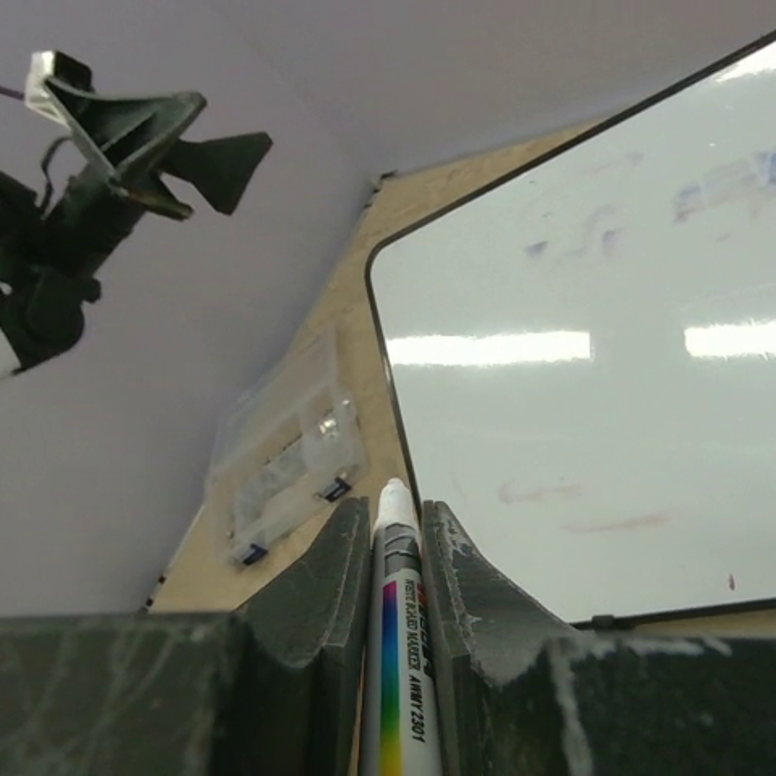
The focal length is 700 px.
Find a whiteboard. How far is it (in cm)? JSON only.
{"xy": [731, 327], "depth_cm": 38.4}
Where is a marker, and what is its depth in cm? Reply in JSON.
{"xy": [413, 742], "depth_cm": 8.2}
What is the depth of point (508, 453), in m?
0.465
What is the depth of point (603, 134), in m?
0.428
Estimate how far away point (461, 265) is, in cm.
48.7
